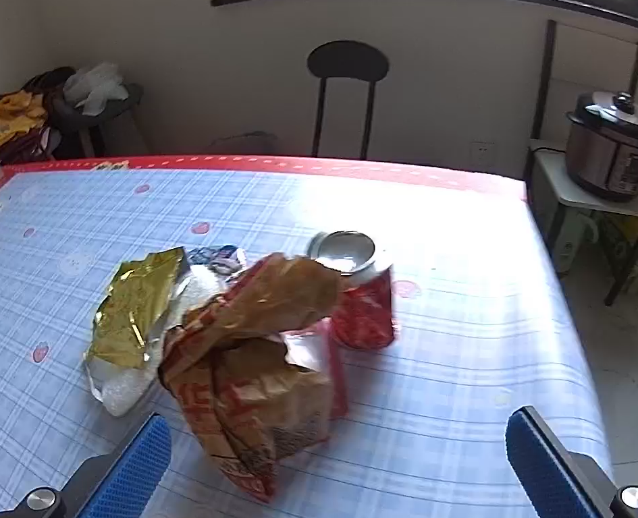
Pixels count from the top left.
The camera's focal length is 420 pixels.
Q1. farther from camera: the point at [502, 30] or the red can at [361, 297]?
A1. The point at [502, 30].

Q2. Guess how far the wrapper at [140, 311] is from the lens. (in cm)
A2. The wrapper at [140, 311] sits about 31.8cm away.

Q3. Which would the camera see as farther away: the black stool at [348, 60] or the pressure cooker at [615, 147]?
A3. Looks like the black stool.

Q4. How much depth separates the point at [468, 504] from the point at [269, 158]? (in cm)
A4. 39.9cm farther.

